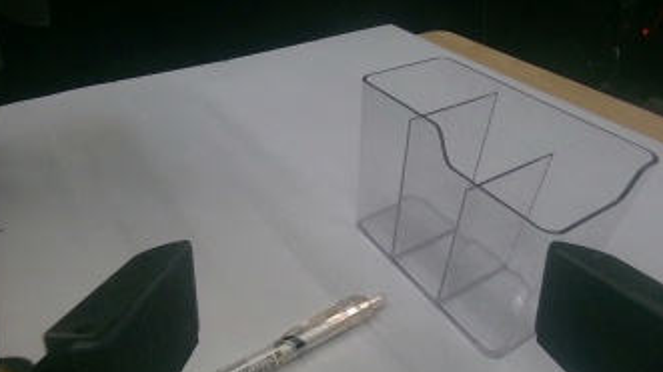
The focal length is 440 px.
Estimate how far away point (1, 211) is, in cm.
30.7
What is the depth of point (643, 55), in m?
1.738
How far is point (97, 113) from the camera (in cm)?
41.4
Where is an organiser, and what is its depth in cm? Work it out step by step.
Location: (477, 155)
Opposite edges: (409, 275), (527, 94)
Apparent size = √((527 - 409)² + (275 - 94)²) = 216 px
Real size ≈ 11.3 cm
Depth = focal length × real size / apparent size = 440 × 11.3 / 216 = 23.0 cm
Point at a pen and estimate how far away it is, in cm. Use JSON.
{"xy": [353, 309], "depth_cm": 23.5}
